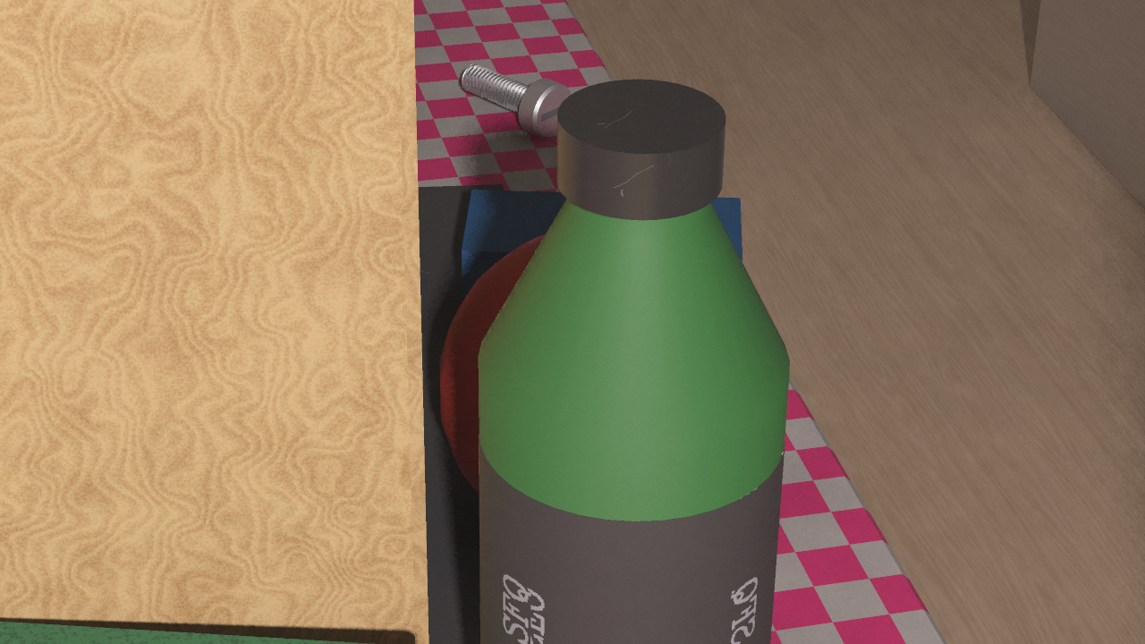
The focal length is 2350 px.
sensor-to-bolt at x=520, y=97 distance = 31 inches.
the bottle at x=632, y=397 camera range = 16 inches.
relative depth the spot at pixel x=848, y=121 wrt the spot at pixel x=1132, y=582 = 24 inches.
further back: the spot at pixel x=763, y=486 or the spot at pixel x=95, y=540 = The spot at pixel x=95, y=540.
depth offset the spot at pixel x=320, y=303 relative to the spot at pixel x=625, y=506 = 3 inches.
